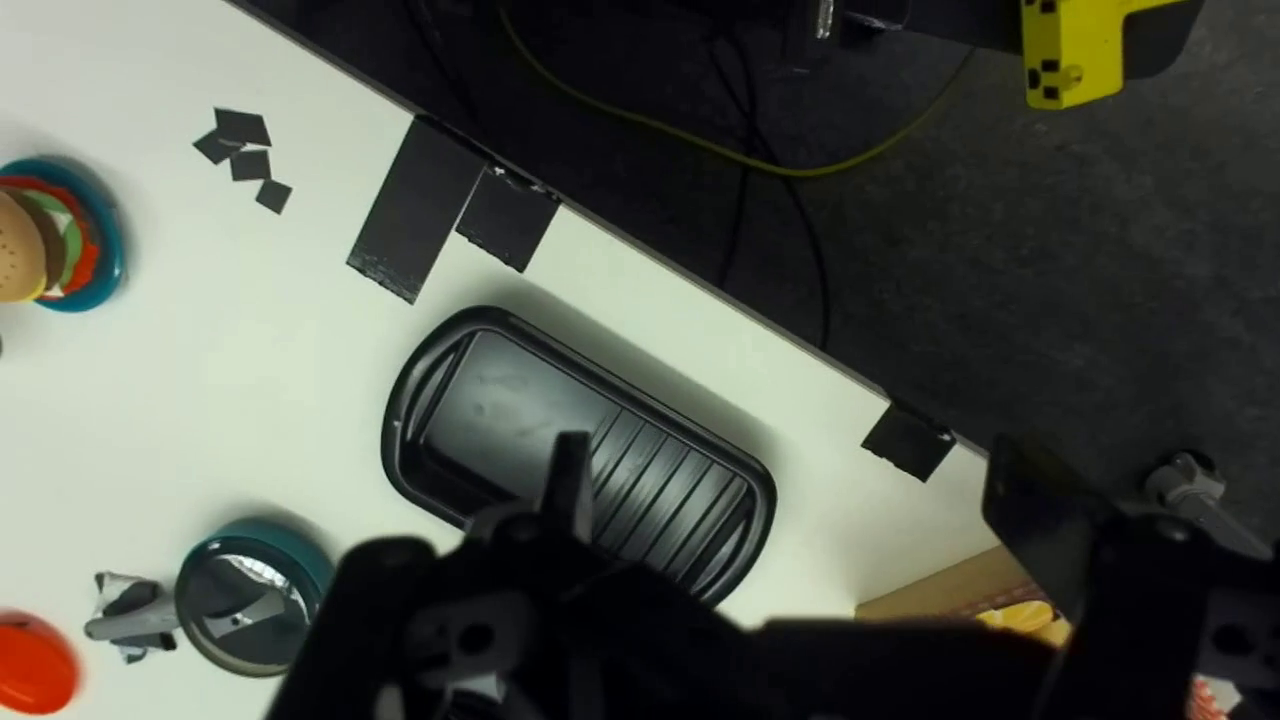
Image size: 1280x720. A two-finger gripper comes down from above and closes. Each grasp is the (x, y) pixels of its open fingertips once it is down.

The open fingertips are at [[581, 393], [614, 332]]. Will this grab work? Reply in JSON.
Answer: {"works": true}

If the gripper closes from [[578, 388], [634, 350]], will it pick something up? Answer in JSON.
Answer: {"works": true}

